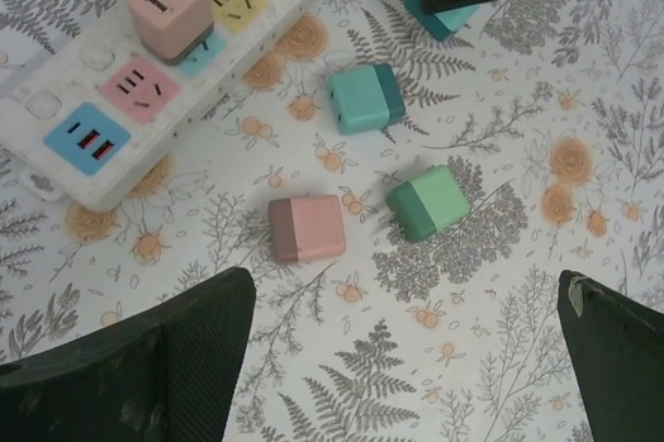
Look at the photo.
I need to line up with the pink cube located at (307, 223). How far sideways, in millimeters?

61 mm to the left

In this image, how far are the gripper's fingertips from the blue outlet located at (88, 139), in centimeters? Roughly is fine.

24 cm

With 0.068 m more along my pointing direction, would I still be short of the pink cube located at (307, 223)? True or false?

True

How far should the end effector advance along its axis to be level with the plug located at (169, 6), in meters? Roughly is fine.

0.18 m

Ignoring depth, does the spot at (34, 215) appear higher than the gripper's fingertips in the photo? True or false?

True

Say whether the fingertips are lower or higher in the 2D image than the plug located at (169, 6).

Lower

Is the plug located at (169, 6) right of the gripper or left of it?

Left

